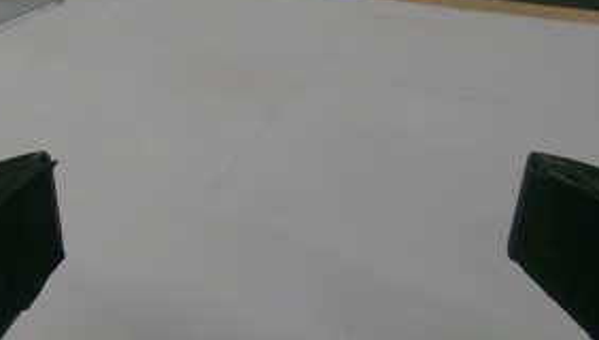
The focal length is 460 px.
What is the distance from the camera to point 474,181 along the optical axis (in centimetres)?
22.5

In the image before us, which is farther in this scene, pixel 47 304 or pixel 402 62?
pixel 402 62

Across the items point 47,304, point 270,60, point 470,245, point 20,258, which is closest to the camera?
point 20,258

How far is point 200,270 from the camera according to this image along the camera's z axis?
0.174 meters

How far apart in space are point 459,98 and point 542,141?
0.165ft

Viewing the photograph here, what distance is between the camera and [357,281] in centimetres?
17.6

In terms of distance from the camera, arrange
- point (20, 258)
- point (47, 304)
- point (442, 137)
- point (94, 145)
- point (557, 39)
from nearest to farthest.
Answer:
point (20, 258) → point (47, 304) → point (94, 145) → point (442, 137) → point (557, 39)

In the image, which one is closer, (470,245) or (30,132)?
(470,245)

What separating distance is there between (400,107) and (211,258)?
148 mm

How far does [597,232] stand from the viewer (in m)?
0.079

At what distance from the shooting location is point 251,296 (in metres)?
0.167

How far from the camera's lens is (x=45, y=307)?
0.513 ft

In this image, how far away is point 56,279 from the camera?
0.165 m

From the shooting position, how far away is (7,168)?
7.2 centimetres

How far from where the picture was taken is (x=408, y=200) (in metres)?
0.212

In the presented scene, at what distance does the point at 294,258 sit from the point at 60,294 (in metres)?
0.088

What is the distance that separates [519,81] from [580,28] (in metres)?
0.115

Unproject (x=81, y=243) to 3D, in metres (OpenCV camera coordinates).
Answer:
(-0.089, 0.030, 0.180)

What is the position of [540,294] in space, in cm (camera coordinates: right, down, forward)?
(8.6, 4.5, 17.8)

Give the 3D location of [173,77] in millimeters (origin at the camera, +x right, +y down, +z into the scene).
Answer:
(-81, -59, 285)

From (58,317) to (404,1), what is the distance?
1.198 feet

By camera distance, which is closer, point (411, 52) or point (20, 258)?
point (20, 258)

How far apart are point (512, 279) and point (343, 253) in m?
0.063
